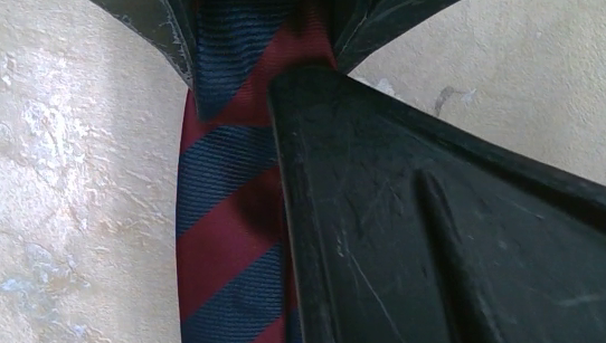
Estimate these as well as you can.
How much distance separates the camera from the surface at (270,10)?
Approximately 115 mm
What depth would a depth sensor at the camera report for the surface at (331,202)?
Approximately 81 mm
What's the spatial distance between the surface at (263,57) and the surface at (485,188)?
Approximately 60 mm
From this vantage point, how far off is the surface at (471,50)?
Approximately 162 mm
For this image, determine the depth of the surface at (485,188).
Approximately 82 mm
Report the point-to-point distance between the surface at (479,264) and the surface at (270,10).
Approximately 74 mm
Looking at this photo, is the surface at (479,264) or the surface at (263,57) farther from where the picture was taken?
The surface at (263,57)
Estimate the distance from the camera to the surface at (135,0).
Approximately 76 mm
